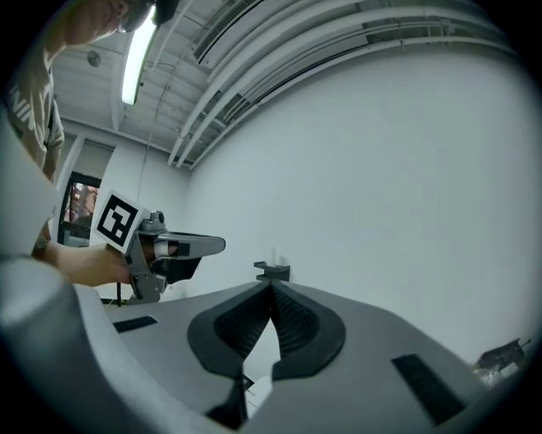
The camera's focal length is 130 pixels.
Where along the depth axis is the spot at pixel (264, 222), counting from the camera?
2.6 feet.
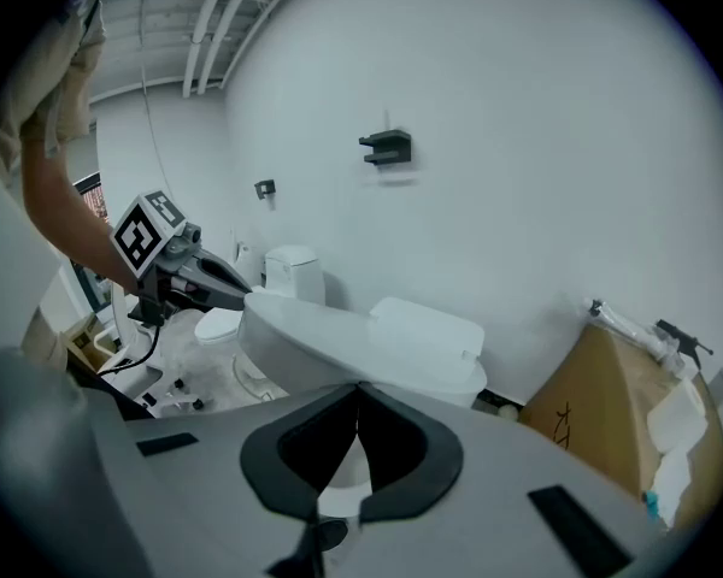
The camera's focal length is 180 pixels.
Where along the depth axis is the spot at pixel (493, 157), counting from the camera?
1.3 feet.
